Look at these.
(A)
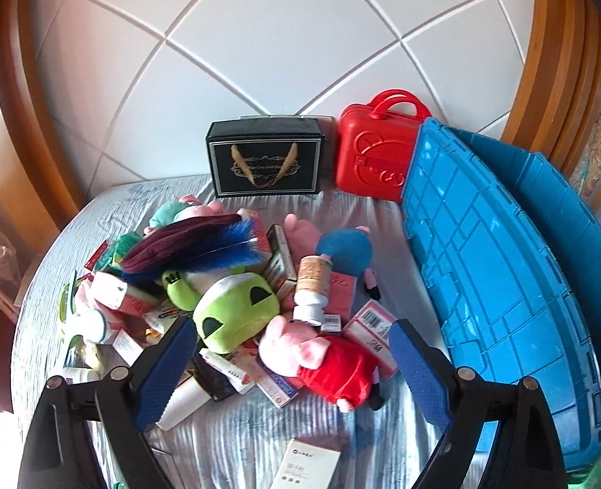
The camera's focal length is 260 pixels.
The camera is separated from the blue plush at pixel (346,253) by 47 centimetres.
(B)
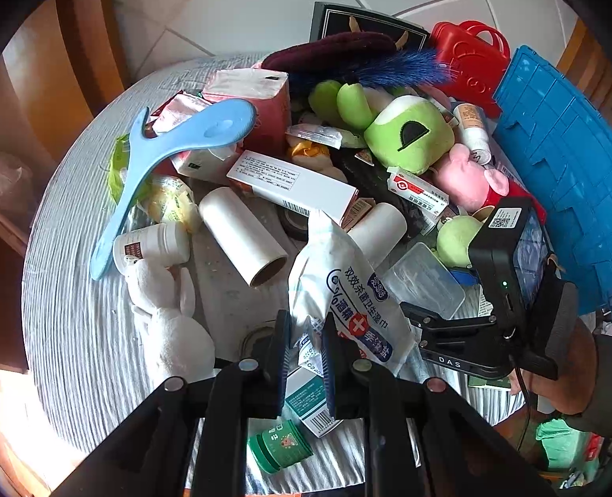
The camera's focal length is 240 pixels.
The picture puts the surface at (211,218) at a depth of 23 centimetres.
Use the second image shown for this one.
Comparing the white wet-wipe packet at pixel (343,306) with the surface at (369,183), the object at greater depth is the surface at (369,183).
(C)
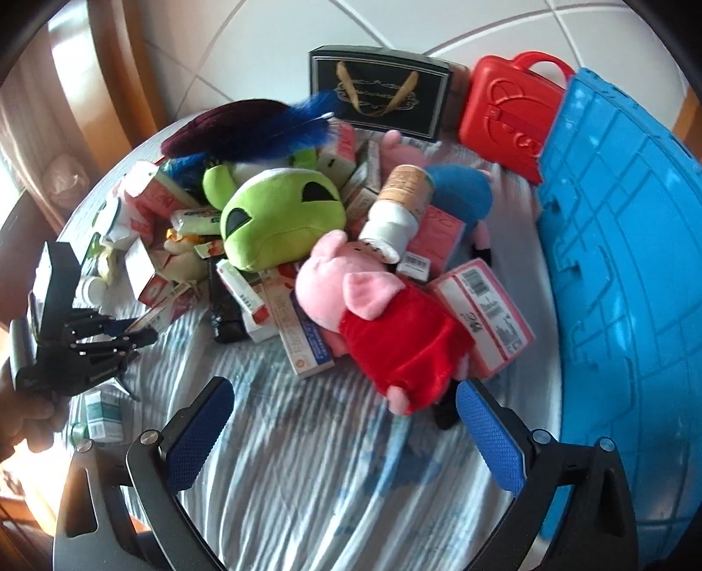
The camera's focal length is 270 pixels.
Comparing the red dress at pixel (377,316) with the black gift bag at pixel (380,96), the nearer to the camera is the red dress.
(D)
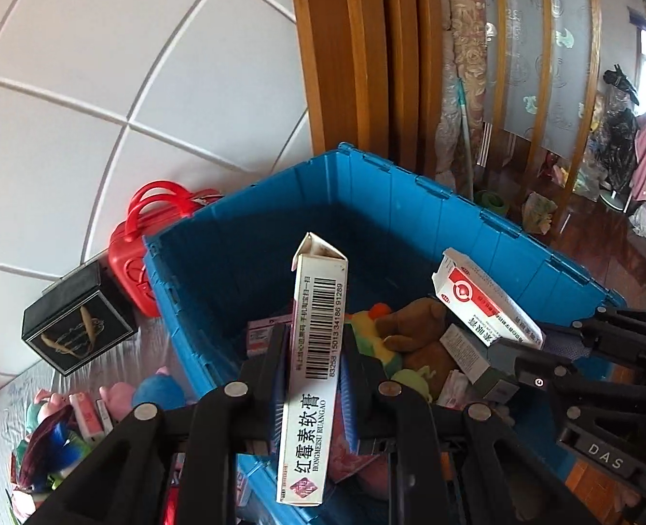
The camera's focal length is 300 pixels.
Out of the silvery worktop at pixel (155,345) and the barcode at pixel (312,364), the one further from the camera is the silvery worktop.
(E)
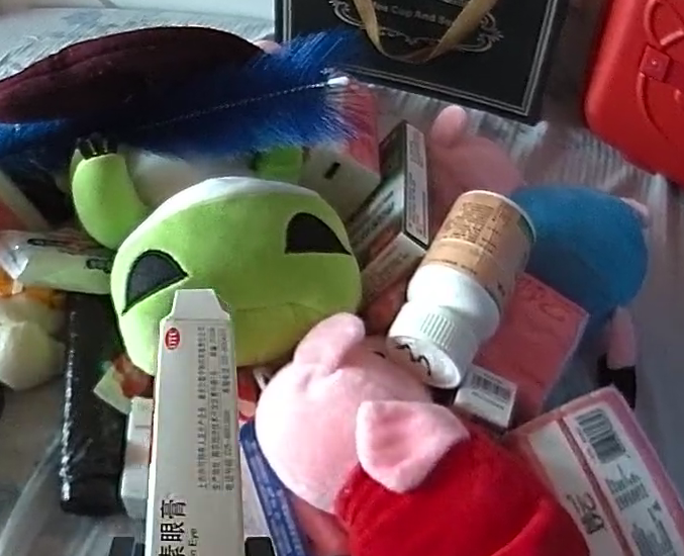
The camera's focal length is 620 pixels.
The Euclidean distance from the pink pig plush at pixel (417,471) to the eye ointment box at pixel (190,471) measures 16 centimetres.
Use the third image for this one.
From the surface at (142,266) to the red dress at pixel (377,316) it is 27 centimetres.
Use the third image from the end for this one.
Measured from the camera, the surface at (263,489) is 21 centimetres away.
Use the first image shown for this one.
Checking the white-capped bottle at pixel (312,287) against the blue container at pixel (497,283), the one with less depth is the blue container.
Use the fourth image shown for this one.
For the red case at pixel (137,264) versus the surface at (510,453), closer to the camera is the surface at (510,453).
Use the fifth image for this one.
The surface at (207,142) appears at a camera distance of 34 centimetres.
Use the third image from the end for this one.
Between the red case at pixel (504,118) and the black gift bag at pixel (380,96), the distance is 25 centimetres.
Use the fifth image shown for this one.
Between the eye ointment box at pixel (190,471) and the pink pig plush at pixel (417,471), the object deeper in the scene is the pink pig plush.
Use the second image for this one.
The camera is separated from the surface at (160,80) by 42 centimetres.
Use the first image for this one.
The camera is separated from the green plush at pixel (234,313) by 36 centimetres.
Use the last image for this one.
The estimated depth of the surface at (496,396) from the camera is 31 centimetres.
